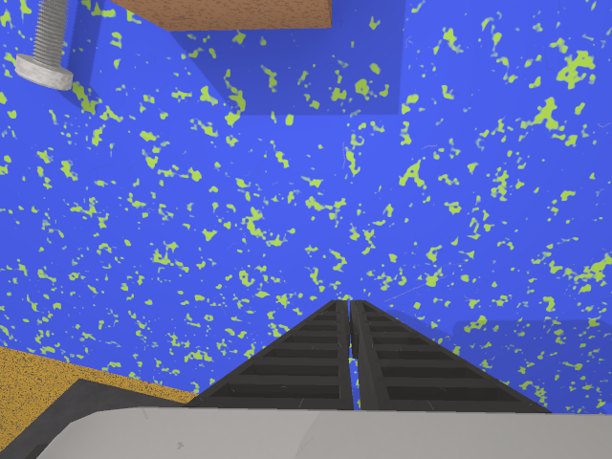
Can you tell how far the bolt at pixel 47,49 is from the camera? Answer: 11.5 centimetres or so.
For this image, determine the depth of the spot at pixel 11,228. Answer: About 15.3 centimetres from the camera.
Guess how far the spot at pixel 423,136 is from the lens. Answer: Approximately 11.5 centimetres.
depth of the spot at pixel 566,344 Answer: The spot at pixel 566,344 sits about 13.5 centimetres away.
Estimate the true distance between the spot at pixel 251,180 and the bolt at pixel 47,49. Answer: Just about 8.2 centimetres.
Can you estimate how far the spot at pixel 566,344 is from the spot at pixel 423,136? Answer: Close to 12.2 centimetres.
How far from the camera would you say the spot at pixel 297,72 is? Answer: The spot at pixel 297,72 sits about 11.4 centimetres away.
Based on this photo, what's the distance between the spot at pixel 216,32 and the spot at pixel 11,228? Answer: Looks like 13.2 centimetres.
